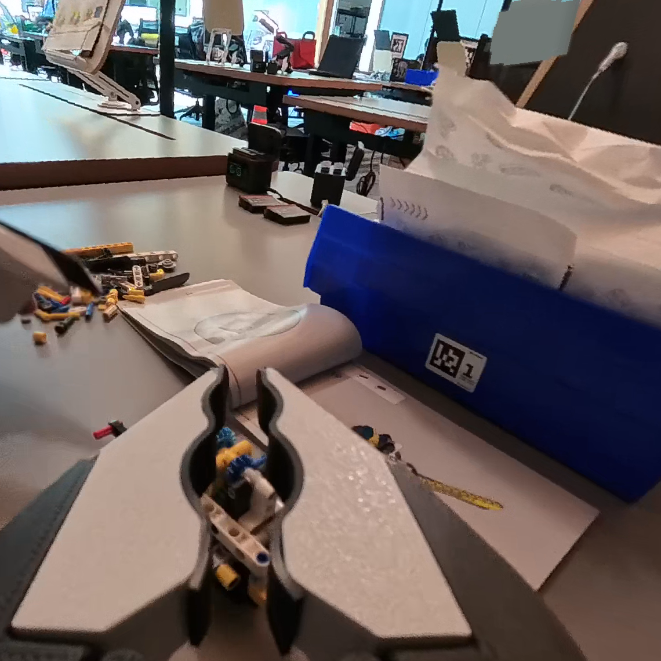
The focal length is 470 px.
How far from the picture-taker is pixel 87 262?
1.461 ft

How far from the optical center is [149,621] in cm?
5.6

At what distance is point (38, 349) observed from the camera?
1.042 ft

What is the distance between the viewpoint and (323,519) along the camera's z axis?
0.078 m

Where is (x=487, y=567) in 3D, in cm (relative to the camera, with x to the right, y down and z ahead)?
(2.4, 3.8, 7.3)

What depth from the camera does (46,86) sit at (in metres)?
1.541

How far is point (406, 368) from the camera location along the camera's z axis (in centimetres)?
38.8

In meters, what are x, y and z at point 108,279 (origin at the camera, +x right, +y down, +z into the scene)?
(-0.212, -0.046, 0.426)

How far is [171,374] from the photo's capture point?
0.324 metres

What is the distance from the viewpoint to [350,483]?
0.088 m

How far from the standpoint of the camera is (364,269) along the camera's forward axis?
387 mm
